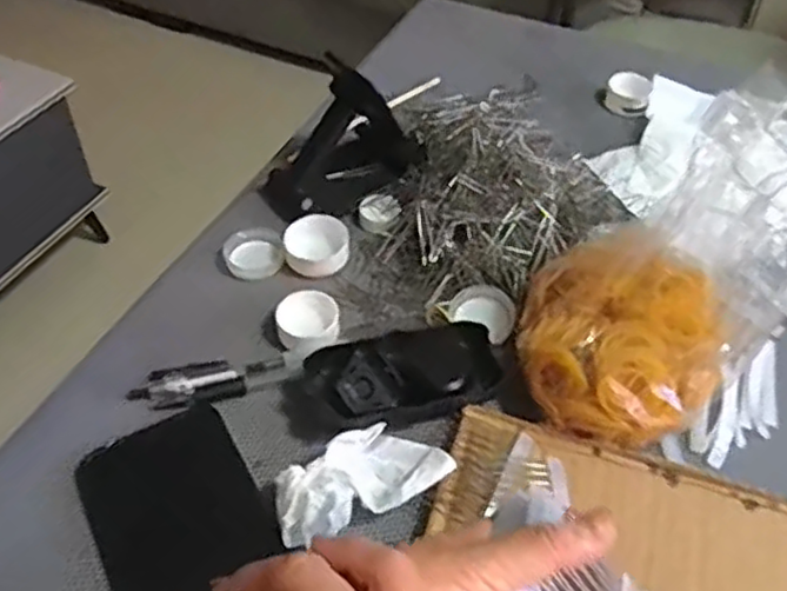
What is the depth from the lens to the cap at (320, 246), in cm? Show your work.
Edges: (283, 245), (349, 245)
True size parallel to the image plane ≈ 4.6 cm
Size in pixels = 349 - 283 = 66 px
Focal length ≈ 800 px
Depth = focal length · true size / size in pixels = 800 · 4.6 / 66 = 55.8 cm
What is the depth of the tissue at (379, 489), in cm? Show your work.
Edges: (280, 534), (453, 458)
True size parallel to the image plane ≈ 9.7 cm
Size in pixels = √((453 - 280)² + (534 - 458)²) = 189 px
Depth = focal length · true size / size in pixels = 800 · 9.7 / 189 = 41.1 cm
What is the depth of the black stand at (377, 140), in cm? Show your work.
Edges: (261, 194), (389, 100)
True size parallel to the image plane ≈ 11.6 cm
Size in pixels = √((389 - 261)² + (194 - 100)²) = 159 px
Depth = focal length · true size / size in pixels = 800 · 11.6 / 159 = 58.4 cm
